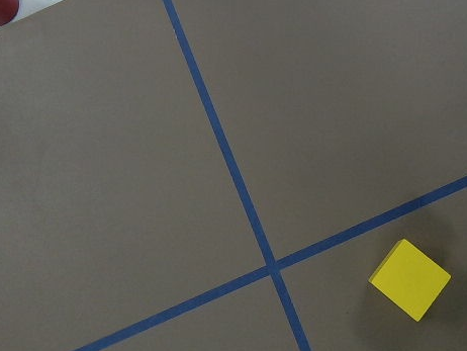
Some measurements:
**left or right: which way must the yellow block at (x=407, y=276) shift to be centred horizontally in the frame? Answer in JSON.**
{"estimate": "left"}

**Does the yellow block at (x=407, y=276) come in wider than 3 inches? Answer in JSON.**
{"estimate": false}

